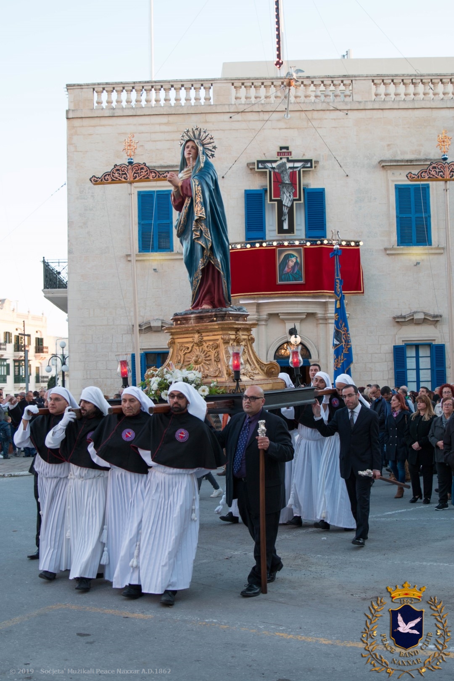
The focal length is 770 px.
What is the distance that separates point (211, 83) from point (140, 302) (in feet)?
20.4

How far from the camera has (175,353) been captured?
31.6 ft

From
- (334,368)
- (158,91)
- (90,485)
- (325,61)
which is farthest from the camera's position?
(325,61)

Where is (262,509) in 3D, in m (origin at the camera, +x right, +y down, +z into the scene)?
(0.29, 1.39, 6.32)

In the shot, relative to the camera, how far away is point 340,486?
363 inches

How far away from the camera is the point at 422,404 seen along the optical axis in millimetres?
11438

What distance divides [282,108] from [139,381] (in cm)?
822

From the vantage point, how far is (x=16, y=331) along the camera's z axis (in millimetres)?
71375

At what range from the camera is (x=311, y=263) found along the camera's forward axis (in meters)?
19.7

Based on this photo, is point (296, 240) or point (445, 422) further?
point (296, 240)

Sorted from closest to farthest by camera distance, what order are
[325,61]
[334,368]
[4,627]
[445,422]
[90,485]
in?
[4,627]
[90,485]
[445,422]
[334,368]
[325,61]

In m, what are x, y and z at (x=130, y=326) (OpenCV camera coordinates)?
(-2.54, -0.37, 20.33)

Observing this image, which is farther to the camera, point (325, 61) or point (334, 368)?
point (325, 61)

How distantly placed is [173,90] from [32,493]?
12432 mm

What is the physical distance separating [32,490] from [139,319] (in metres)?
8.01

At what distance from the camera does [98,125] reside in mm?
20500

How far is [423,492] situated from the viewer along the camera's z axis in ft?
37.2

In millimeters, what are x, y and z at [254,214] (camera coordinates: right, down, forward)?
(740, -3333, 20375)

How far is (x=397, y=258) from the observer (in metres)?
20.4

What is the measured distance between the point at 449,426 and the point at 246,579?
14.7 feet

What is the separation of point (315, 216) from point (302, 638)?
52.9 feet

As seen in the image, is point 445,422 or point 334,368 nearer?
point 445,422

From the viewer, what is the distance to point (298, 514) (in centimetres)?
966
